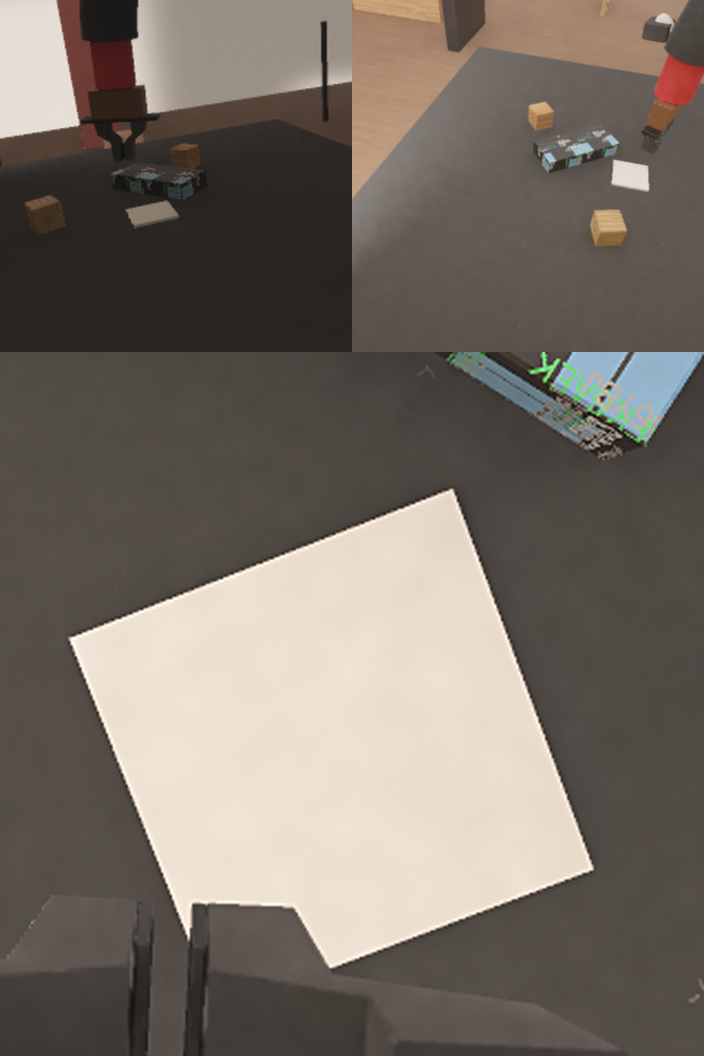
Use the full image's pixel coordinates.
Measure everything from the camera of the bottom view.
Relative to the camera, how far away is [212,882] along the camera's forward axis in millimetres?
265

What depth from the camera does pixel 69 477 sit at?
263 millimetres

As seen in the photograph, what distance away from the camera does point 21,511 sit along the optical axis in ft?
0.862

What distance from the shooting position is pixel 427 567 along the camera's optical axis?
0.263 m

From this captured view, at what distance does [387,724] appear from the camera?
0.265m

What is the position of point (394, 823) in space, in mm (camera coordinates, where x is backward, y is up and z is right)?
(-266, -20, 7)

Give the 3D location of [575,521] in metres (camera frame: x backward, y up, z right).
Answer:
(-0.269, 0.030, 0.037)

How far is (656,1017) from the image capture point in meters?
0.276

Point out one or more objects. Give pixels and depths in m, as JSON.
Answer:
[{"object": "tile", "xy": [338, 736], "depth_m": 0.265}]

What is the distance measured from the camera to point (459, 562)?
0.865 ft

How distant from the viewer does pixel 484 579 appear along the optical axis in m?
0.264
